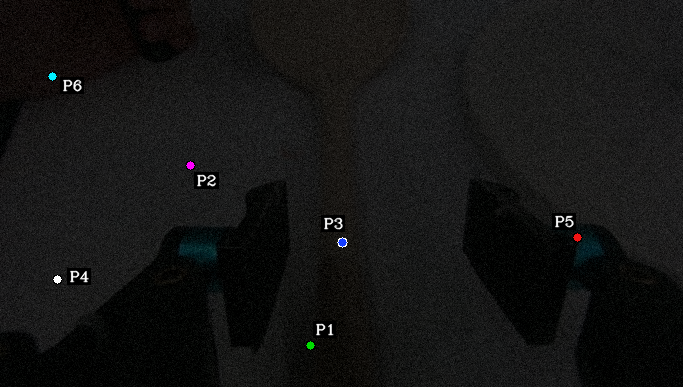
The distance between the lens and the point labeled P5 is 7.2 cm.
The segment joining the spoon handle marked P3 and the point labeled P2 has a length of 9.0 cm.
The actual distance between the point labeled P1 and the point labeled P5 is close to 8.6 cm.
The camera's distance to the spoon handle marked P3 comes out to 13.2 cm.
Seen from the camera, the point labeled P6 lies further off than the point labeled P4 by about 6.1 cm.
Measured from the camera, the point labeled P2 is 17.1 cm away.
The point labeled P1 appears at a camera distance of 11.8 cm.
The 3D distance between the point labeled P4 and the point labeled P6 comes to 13.0 cm.
